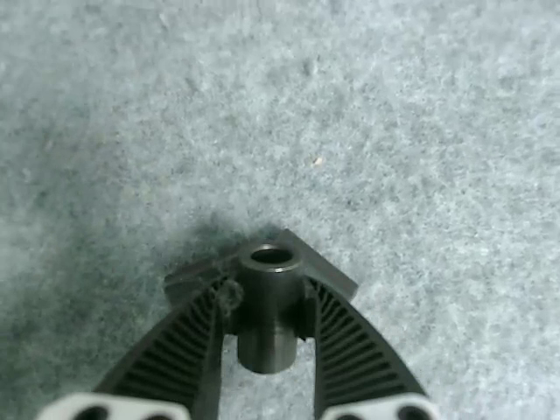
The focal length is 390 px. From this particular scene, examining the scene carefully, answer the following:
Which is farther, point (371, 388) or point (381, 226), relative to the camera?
point (381, 226)

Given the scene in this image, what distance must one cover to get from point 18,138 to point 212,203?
8.5cm

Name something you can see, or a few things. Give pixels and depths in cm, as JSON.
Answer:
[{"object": "black sleeve", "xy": [267, 307], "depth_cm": 10.9}]

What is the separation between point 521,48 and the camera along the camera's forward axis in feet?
0.546

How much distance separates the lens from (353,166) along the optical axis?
15.7cm

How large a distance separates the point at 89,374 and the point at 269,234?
8.2 cm

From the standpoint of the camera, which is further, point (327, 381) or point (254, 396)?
point (254, 396)

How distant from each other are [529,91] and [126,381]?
176mm

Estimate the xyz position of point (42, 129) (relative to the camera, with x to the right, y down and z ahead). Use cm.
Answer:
(-10.2, -3.3, 16.3)

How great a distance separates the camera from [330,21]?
0.171 meters

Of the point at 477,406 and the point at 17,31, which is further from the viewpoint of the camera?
the point at 17,31

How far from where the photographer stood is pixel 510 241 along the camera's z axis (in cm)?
15.0

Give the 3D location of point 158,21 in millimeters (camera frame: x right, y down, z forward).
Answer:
(-57, -82, 173)

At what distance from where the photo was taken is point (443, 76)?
0.164 metres

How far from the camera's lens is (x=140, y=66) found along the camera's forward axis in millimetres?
168

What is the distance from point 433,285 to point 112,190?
0.129 m

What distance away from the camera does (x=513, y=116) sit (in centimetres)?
16.0

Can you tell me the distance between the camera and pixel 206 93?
0.165 metres
